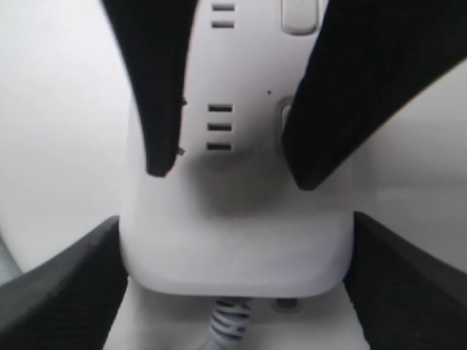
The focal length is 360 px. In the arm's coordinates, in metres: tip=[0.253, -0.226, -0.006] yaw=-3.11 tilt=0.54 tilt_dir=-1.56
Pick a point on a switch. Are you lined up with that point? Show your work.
Switch: at (284, 117)
Where the gripper would land: (237, 254)
Gap right in the image: about 0.014 m
Gap up in the image: about 0.043 m
Image right, in the arm's axes = (cos(yaw), sin(yaw)) = (cos(-3.11), sin(-3.11)) = (-1.000, -0.032)
Image up, in the arm's axes = (-sin(yaw), cos(yaw)) = (0.032, -1.000)
Move = gap right * image right + gap up * image up = 0.014 * (-1.000, -0.032) + 0.043 * (0.032, -1.000) = (-0.013, -0.043) m
Target = tip + move = (0.253, -0.226) + (-0.013, -0.043) = (0.240, -0.269) m
Distance to move = sqrt((-0.013)^2 + (-0.043)^2) = 0.045 m
Lined up (within 0.02 m)? 0.045 >= 0.02, so no
